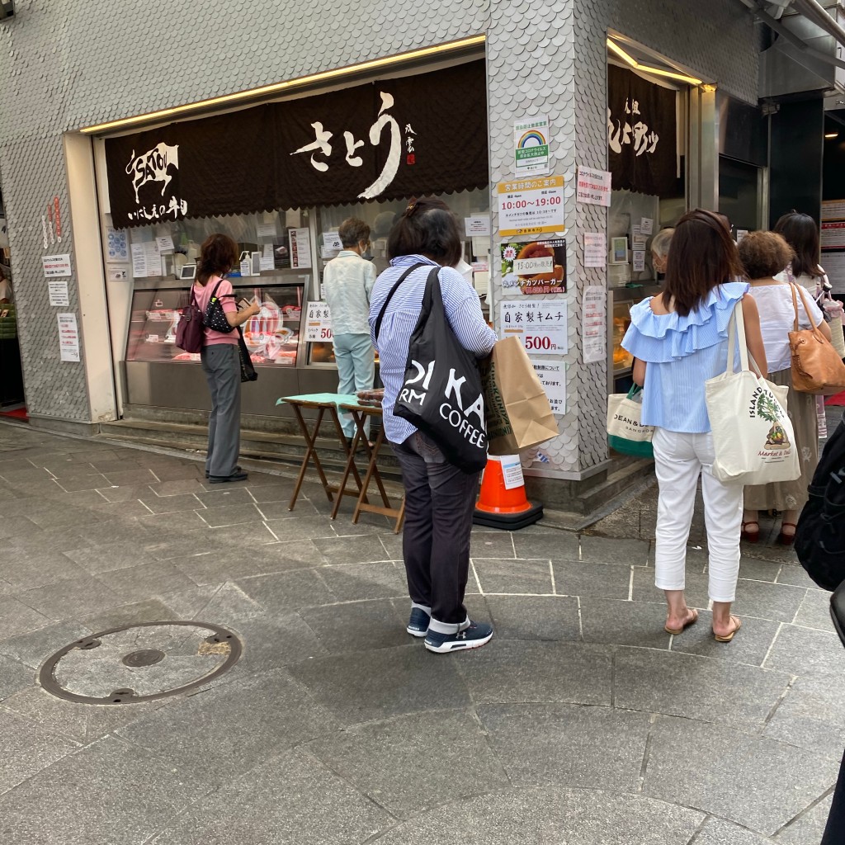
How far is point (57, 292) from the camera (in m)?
9.227
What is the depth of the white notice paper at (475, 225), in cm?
702.3
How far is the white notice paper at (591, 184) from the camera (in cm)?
580.9
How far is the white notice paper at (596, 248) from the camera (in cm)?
587.1
